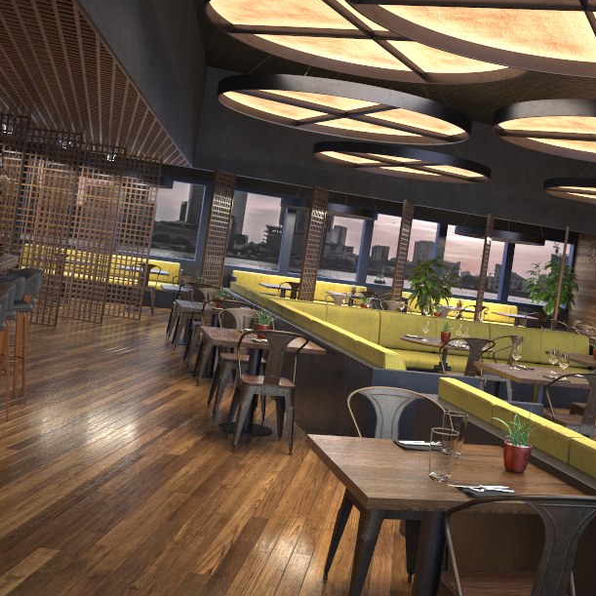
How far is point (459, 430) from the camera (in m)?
3.505
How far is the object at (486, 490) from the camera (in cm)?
305.2
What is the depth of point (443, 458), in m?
3.084
